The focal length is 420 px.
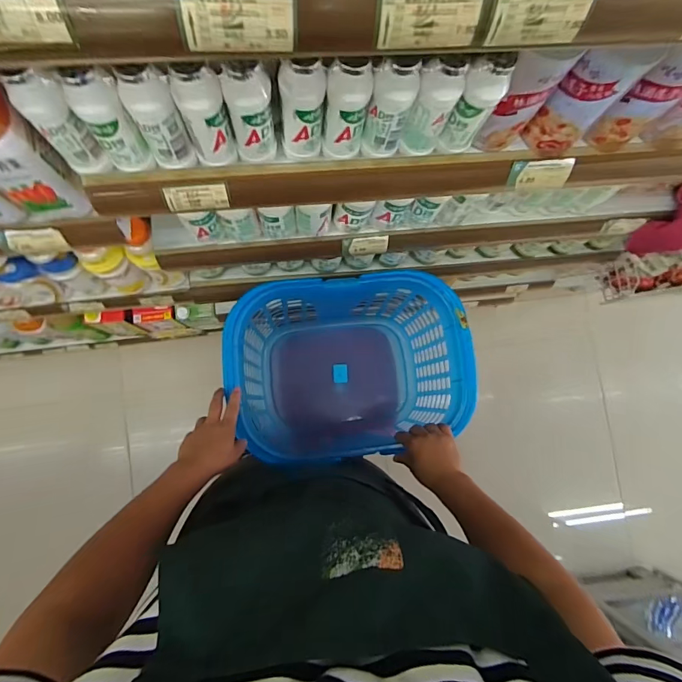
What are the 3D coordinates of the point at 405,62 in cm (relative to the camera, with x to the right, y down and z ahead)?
(4.7, -20.2, 31.1)

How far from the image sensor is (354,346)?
0.944 metres

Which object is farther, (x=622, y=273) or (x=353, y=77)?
(x=622, y=273)

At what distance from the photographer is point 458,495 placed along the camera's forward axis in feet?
1.844

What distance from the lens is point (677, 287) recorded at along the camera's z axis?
0.957 m

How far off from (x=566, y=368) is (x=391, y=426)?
96.5 centimetres

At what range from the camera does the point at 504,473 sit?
1.800 m

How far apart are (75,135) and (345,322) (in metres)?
0.643

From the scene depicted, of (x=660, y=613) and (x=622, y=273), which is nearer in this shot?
(x=622, y=273)

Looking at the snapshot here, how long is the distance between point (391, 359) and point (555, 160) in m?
0.565

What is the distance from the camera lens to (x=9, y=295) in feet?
2.305

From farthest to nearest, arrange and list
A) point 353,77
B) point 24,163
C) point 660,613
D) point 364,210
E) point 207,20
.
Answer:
point 660,613 > point 364,210 > point 24,163 > point 353,77 > point 207,20

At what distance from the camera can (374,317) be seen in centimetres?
93.7

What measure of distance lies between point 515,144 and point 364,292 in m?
0.385

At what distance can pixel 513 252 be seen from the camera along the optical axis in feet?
2.731

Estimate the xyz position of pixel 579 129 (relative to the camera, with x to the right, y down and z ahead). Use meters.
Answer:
(0.225, -0.199, 0.402)

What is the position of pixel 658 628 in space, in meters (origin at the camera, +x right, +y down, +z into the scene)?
(0.921, 0.833, 1.197)

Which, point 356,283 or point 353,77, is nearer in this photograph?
point 353,77

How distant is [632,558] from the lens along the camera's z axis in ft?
4.732

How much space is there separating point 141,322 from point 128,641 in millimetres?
887

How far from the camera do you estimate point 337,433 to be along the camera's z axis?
93.1 cm

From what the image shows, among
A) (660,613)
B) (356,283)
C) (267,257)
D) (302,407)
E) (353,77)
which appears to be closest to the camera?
(353,77)
